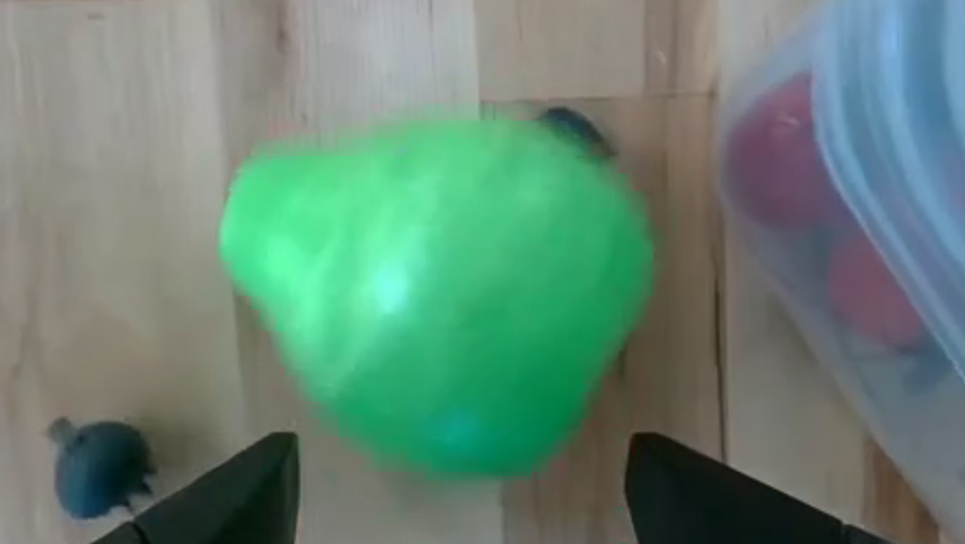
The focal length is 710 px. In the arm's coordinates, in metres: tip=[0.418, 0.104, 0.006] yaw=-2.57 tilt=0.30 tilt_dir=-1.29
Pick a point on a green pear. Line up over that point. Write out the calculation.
Green pear: at (441, 295)
Going straight down, the gripper lands at: (464, 451)
Offset right in the picture: about -0.008 m
Offset up in the picture: about 0.026 m
Picture right, in the arm's axes = (cos(yaw), sin(yaw)) = (cos(-2.57), sin(-2.57)) = (-0.841, -0.541)
Picture up, in the arm's axes = (-sin(yaw), cos(yaw)) = (0.541, -0.841)
Move = offset right * picture right + offset up * picture up = -0.008 * (-0.841, -0.541) + 0.026 * (0.541, -0.841) = (0.021, -0.018) m
Target = tip + move = (0.418, 0.104) + (0.021, -0.018) = (0.439, 0.086) m
Distance to move = sqrt(0.021^2 + (-0.018)^2) = 0.028 m
Lined up before the move (within 0.02 m)? 0.028 >= 0.02, so no
